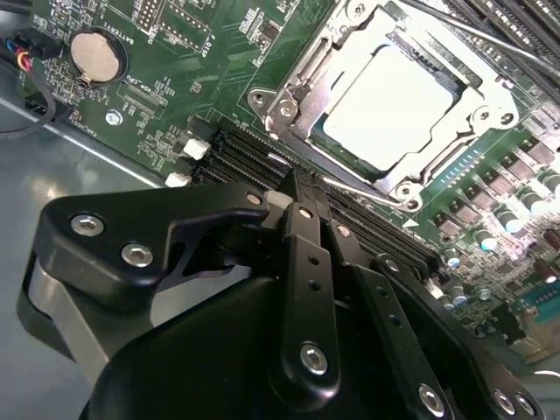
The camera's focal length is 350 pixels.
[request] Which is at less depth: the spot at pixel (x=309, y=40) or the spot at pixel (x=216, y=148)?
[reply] the spot at pixel (x=309, y=40)
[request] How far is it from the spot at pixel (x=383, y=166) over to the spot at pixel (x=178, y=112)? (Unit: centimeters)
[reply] about 10 cm
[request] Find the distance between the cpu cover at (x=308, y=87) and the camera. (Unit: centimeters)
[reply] about 14 cm
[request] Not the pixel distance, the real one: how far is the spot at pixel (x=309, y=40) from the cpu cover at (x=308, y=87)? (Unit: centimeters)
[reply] about 2 cm
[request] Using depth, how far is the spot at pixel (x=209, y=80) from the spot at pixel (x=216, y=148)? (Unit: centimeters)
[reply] about 3 cm
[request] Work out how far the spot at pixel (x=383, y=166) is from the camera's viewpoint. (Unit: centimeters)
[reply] about 16 cm
